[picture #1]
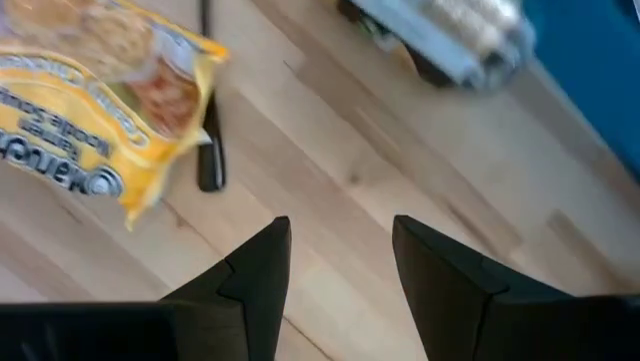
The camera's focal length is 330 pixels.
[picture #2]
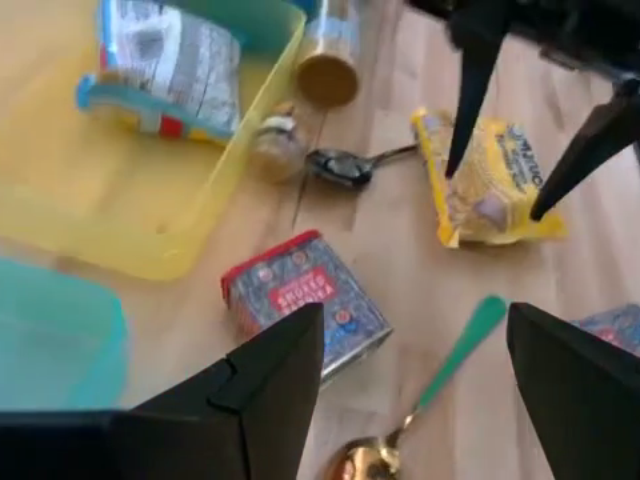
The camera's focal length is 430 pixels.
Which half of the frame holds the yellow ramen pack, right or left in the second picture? right
